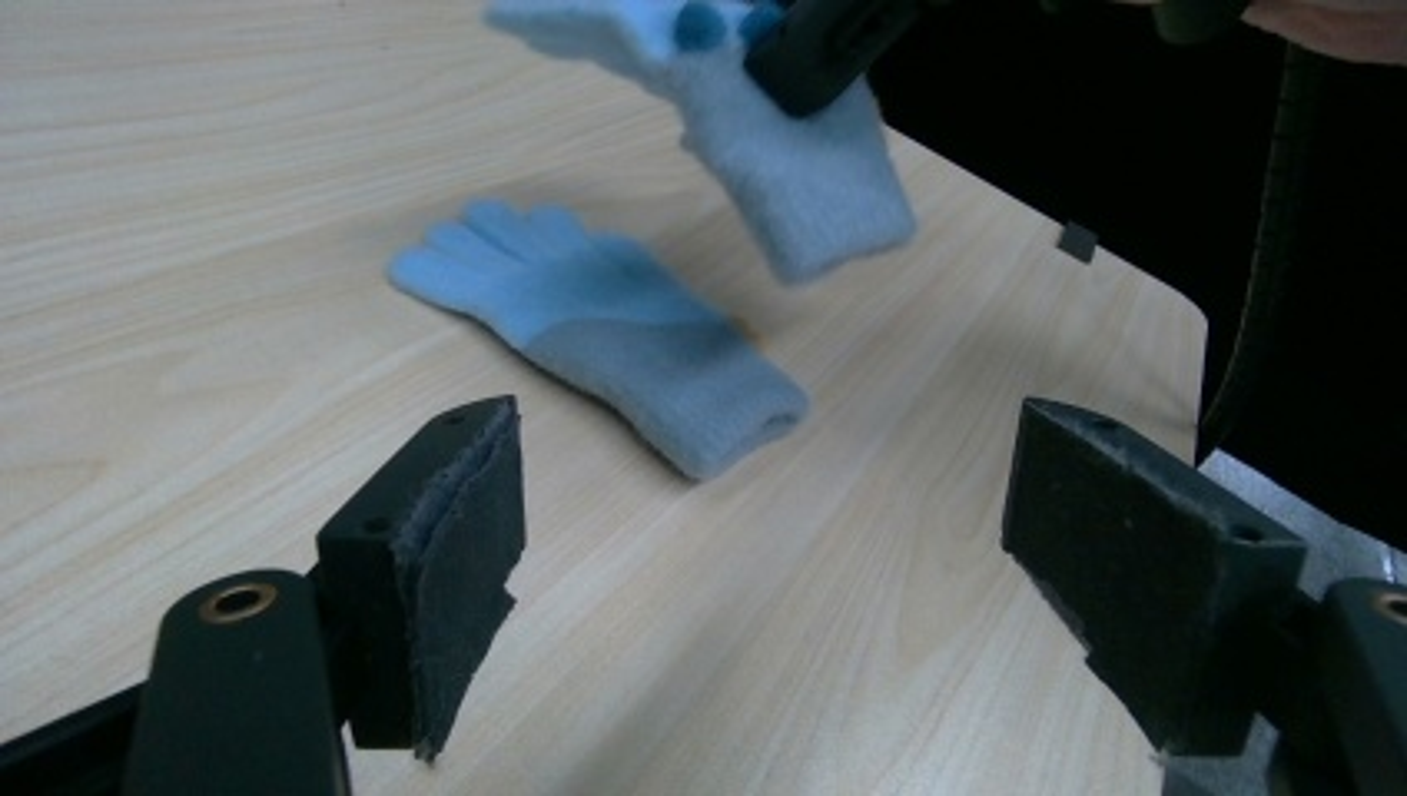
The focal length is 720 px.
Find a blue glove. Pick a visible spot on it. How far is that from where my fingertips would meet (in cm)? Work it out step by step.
Where the fingertips would meet: pixel (765, 446), depth ~ 11.4 cm
Blue glove: pixel (565, 286), depth ~ 23.2 cm
Forward = object depth - fingertip depth = 23.2 - 11.4 = 11.8 cm
Right of the fingertips ~ -5.4 cm
Down from the fingertips ~ -4.3 cm
Total distance = sqrt(forward**2 + right**2 + down**2) = sqrt(11.8**2 + (-5.4)**2 + (-4.3)**2) = 13.7 cm
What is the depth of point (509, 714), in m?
0.145
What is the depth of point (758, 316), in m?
0.272
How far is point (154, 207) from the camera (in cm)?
21.5
